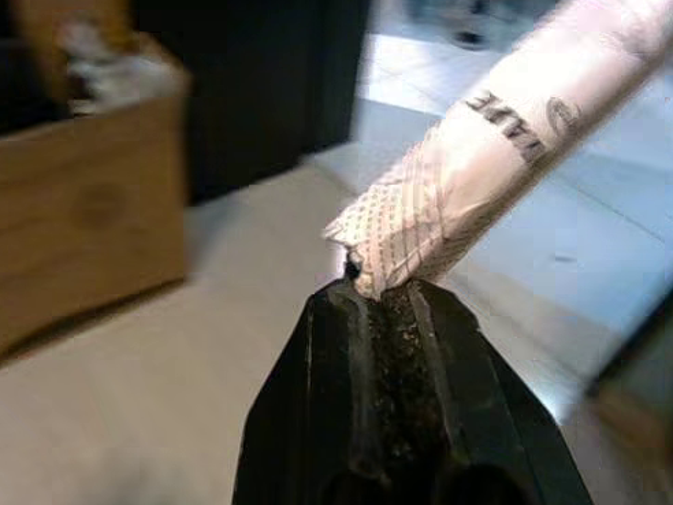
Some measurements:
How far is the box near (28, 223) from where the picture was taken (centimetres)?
around 73 centimetres
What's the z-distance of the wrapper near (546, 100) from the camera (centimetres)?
around 9 centimetres
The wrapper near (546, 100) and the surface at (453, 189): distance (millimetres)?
around 22 millimetres
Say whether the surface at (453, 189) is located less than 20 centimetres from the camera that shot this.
yes
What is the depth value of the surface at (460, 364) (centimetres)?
around 7 centimetres
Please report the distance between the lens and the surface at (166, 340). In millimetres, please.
around 895 millimetres
